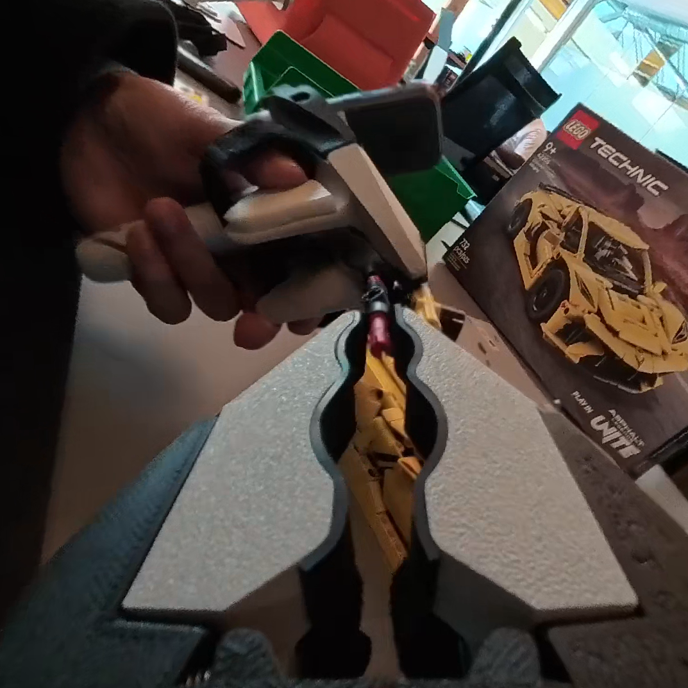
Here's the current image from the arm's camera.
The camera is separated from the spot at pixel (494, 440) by 87 millimetres.
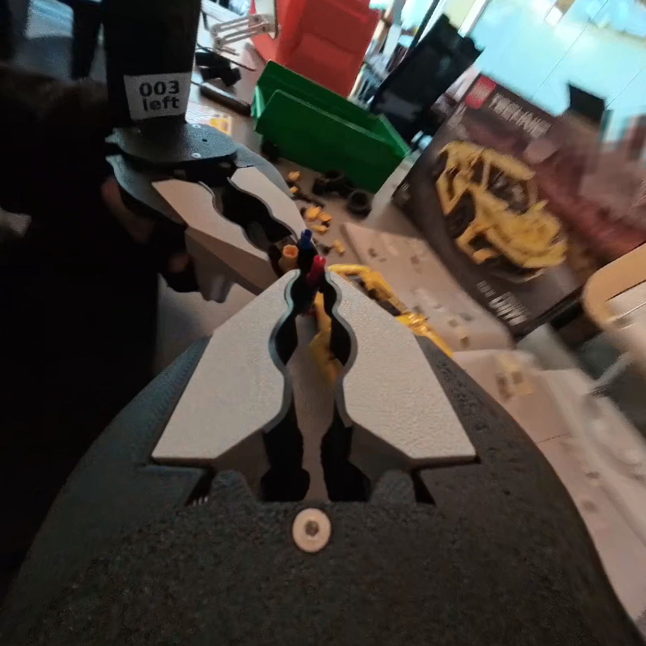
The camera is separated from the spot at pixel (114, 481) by 61 millimetres.
